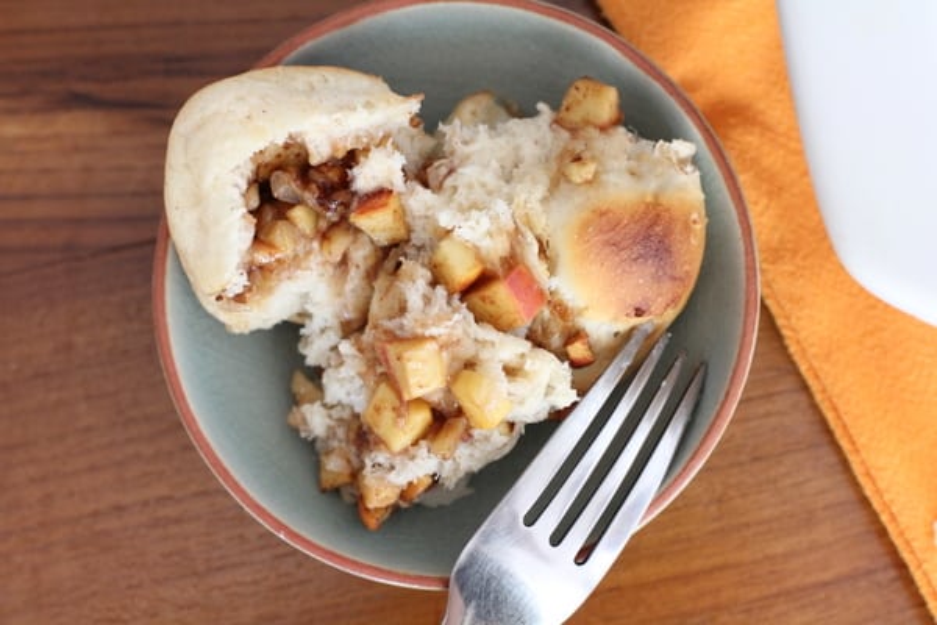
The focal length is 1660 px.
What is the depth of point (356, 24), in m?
0.408
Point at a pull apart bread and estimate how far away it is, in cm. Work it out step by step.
Position in the image: (428, 260)
Opposite edges: (171, 227), (686, 292)
Size in the image = √((686 - 171)² + (292 - 227)²) = 519 px
Actual size ≈ 12.1 cm
Distance = focal length · actual size / size in the image = 1660 · 12.1 / 519 = 38.7 cm
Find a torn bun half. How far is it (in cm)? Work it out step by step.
Position in the image: (267, 178)
Opposite edges: (199, 297), (339, 69)
Size in the image = √((339 - 199)² + (297 - 69)²) = 268 px
Actual size ≈ 6.1 cm
Distance = focal length · actual size / size in the image = 1660 · 6.1 / 268 = 37.8 cm
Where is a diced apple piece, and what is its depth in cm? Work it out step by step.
Position in the image: (506, 299)
Opposite edges: (469, 308), (542, 291)
Size in the image = √((542 - 469)² + (308 - 291)²) = 75 px
Actual size ≈ 1.7 cm
Distance = focal length · actual size / size in the image = 1660 · 1.7 / 75 = 37.6 cm
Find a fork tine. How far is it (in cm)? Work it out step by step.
Position in the image: (645, 483)
Opposite edges: (594, 577), (705, 364)
Size in the image = √((705 - 594)² + (577 - 364)²) = 240 px
Actual size ≈ 5.6 cm
Distance = focal length · actual size / size in the image = 1660 · 5.6 / 240 = 38.7 cm
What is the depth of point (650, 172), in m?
0.391
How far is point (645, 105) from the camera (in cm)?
41.0
